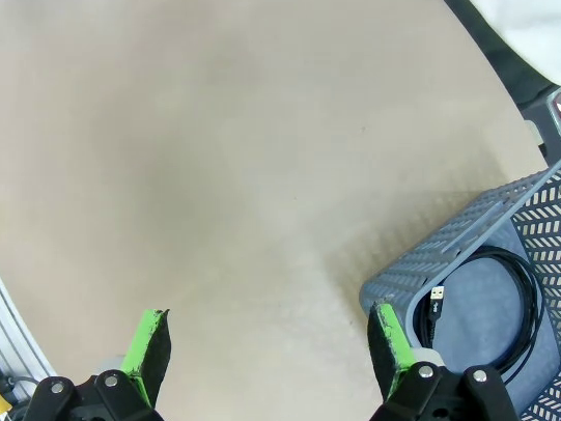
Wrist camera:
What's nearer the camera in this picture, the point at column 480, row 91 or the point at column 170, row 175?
the point at column 170, row 175
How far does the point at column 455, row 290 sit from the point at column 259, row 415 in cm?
about 23.4cm
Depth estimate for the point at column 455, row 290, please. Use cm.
about 35.7cm
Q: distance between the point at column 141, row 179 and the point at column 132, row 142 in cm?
about 3.8cm
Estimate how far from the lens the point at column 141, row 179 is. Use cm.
about 33.0cm
